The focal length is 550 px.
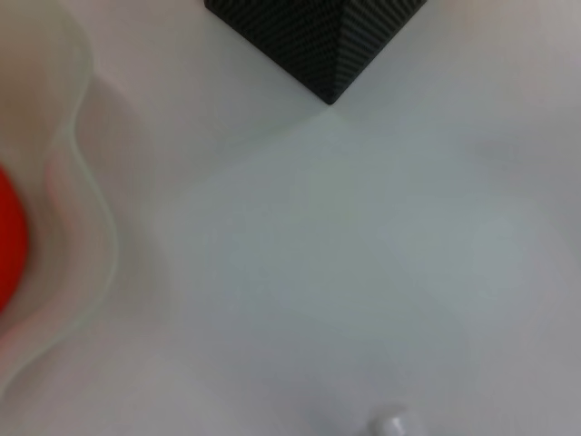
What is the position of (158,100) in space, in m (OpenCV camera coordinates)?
(-0.051, -0.049, 0.224)

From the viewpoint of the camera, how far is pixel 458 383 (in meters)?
0.197

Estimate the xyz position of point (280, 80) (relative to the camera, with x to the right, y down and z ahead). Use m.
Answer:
(-0.002, -0.057, 0.225)

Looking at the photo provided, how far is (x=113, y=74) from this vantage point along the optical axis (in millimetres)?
227

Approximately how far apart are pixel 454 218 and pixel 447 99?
0.049 meters

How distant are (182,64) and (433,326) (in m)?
0.143

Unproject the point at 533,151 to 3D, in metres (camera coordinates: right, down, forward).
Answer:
(0.096, -0.027, 0.215)

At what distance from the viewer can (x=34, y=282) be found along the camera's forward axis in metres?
0.205

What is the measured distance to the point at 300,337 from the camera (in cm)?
20.2

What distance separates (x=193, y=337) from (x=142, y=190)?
0.060 meters

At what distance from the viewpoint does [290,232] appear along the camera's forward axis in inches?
8.29

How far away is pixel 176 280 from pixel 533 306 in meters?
0.131

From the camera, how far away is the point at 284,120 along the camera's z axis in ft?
0.724

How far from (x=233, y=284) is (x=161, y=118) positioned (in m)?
0.073

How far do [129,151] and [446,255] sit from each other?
0.129m

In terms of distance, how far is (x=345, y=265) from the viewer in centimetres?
20.7

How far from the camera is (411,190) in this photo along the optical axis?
0.698 ft

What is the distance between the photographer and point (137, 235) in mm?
212
